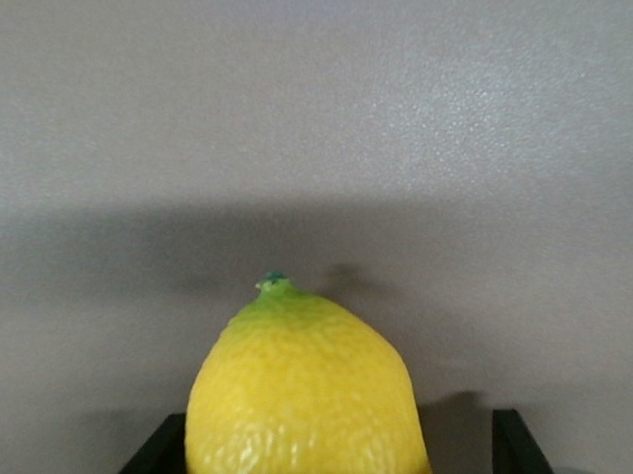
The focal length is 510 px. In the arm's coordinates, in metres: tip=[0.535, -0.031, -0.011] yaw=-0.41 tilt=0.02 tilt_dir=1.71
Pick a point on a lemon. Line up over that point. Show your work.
Lemon: pixel (304, 444)
Spot straight below the gripper: (345, 418)
Error right in the image ≈ -0.004 m
Error up in the image ≈ 0.022 m (as if seen from straight overhead; perspective puts the point's pixel below the landing spot)
Image right, in the arm's axes = (cos(yaw), sin(yaw)) = (cos(-0.41), sin(-0.41)) = (0.917, -0.399)
Image up, in the arm's axes = (-sin(yaw), cos(yaw)) = (0.399, 0.917)
Move = error right × image right + error up × image up = -0.004 × (0.917, -0.399) + 0.022 × (0.399, 0.917) = (0.005, 0.022) m
Target = tip + move = (0.535, -0.031) + (0.005, 0.022) = (0.540, -0.009) m
Distance to move = √(0.005² + 0.022²) = 0.023 m
Already lined up (within 0.02 m)? 0.023 ≥ 0.02, so no
